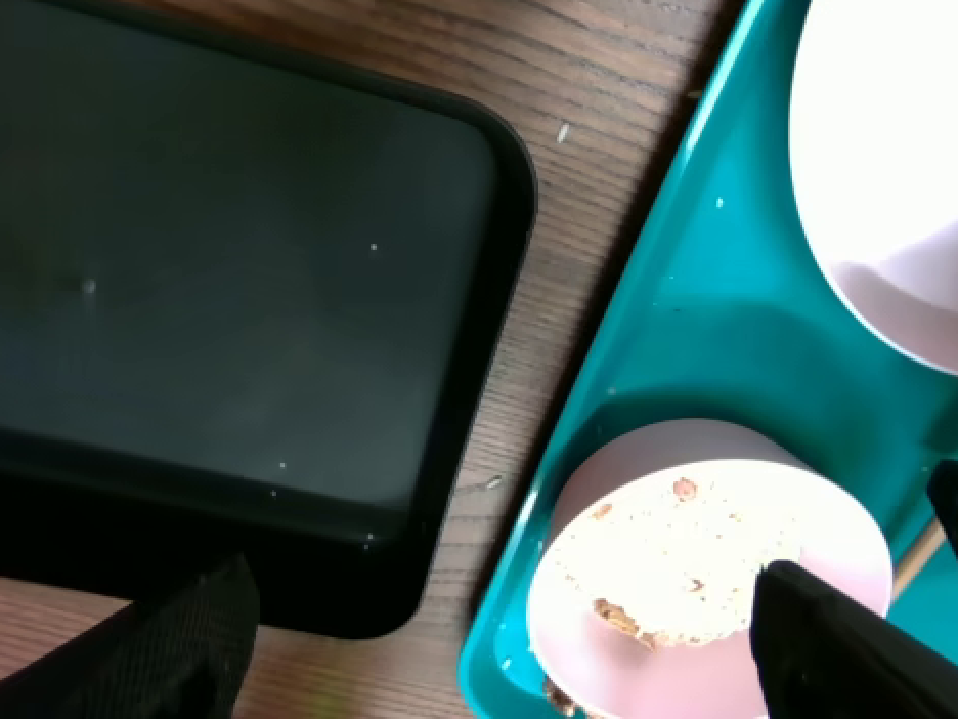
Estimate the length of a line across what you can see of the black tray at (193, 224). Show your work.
Actual size ~ 19.0 cm
Opposite edges: (105, 592), (205, 31)
Size in the image = sqrt((205 - 105)**2 + (592 - 31)**2) = 570 px
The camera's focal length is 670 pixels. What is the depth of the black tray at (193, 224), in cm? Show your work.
Distance = focal length * actual size / size in the image = 670 * 19.0 / 570 = 22.3 cm
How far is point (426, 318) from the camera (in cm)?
22.4
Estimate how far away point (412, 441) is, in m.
0.245
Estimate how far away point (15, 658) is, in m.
0.294
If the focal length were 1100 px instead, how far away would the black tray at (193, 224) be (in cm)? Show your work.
Distance = focal length * actual size / size in the image = 1100 * 19.0 / 570 = 36.7 cm
